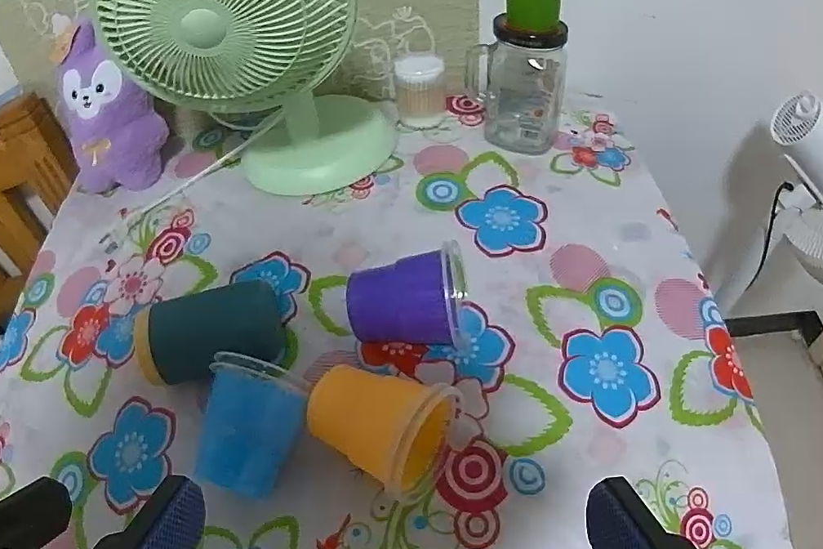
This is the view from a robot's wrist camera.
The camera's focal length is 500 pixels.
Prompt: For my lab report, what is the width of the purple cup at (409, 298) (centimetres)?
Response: 6.0 centimetres

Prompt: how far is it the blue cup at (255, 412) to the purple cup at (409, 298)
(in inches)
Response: 5.0 inches

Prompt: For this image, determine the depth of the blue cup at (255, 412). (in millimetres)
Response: 300 millimetres

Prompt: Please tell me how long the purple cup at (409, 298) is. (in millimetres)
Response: 85 millimetres

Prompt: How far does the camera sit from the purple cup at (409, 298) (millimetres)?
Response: 341 millimetres

